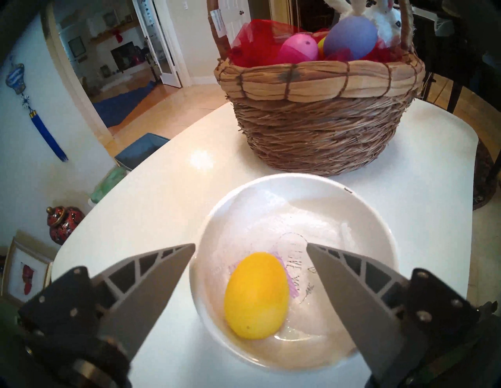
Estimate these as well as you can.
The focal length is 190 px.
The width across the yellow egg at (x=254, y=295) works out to 4.0 cm.
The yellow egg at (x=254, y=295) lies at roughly 10.6 cm from the camera.
